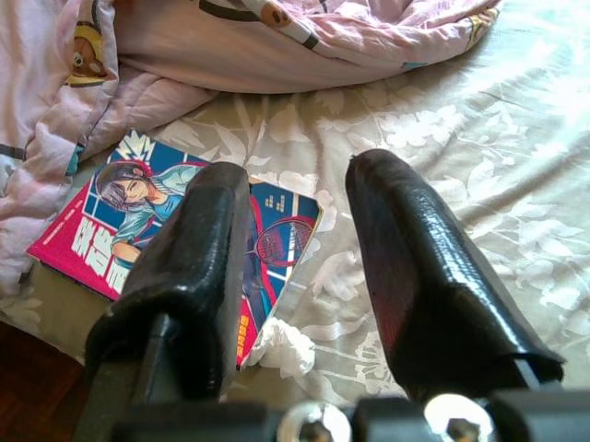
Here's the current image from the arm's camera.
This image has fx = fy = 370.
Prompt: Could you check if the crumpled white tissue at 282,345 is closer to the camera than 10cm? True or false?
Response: false

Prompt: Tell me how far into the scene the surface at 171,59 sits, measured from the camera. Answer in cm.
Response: 37.0cm

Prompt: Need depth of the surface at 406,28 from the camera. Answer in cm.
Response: 38.1cm

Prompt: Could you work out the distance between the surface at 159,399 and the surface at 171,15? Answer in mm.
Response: 390mm

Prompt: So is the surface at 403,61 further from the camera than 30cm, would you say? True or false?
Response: true

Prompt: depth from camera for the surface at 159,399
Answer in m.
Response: 0.061m

